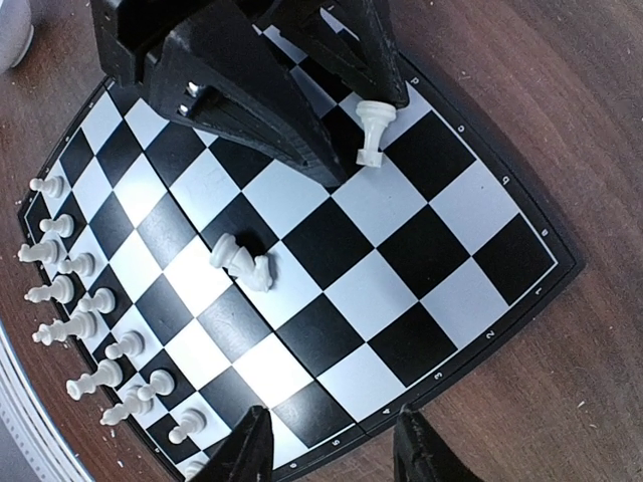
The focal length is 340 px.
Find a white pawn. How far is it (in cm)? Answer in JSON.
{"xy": [376, 114], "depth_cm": 13.8}
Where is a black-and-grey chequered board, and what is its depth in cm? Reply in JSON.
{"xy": [407, 268], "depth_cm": 15.1}
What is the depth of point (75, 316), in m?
0.178
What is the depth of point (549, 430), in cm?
15.3
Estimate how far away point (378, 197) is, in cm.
15.3
